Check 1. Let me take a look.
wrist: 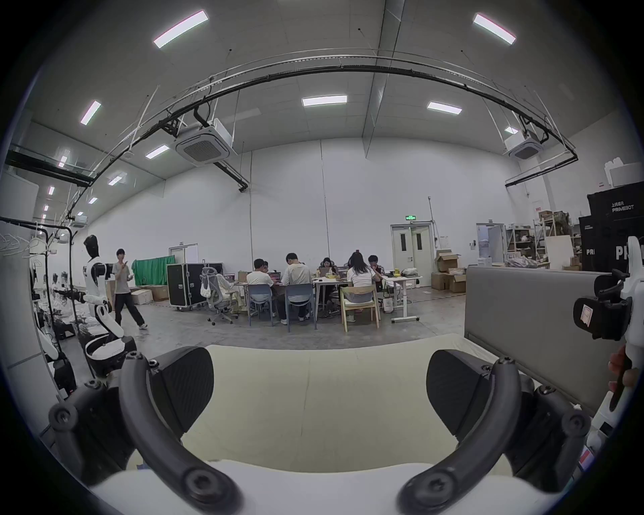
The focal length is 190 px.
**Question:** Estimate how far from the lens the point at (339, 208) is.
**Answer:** 19.7 ft

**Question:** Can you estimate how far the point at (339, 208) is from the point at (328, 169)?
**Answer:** 4.8 ft

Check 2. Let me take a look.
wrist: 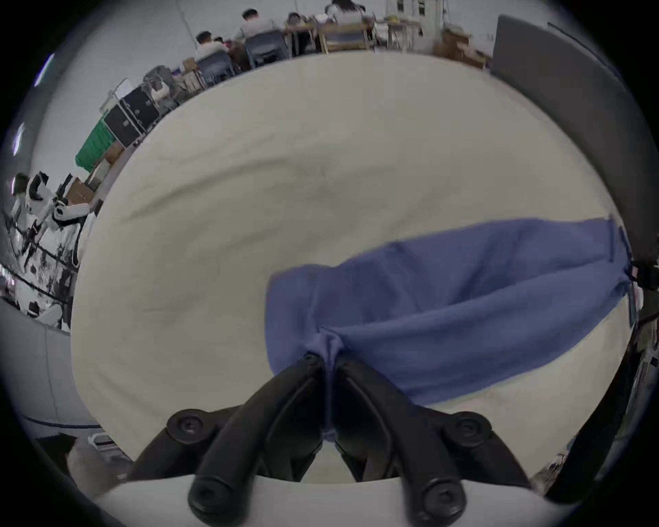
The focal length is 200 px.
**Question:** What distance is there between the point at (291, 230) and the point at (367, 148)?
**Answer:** 0.5 ft

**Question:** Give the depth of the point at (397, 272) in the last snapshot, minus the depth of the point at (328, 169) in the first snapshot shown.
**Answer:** -19.3 ft

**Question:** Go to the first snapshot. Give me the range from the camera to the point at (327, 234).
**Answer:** 19.7 ft

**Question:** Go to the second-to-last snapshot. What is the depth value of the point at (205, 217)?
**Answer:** 20.7 ft

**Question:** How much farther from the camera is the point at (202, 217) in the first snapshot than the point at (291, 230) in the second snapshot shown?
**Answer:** 20.1 ft

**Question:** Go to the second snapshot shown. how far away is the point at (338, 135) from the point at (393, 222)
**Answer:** 0.5 ft

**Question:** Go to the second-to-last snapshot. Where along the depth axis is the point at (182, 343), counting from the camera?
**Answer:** 7.4 ft

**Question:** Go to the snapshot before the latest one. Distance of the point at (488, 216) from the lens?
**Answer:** 18.6 ft

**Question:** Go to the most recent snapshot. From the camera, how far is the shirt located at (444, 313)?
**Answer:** 0.5 ft

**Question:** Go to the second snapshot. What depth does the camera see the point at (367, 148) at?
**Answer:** 0.7 ft

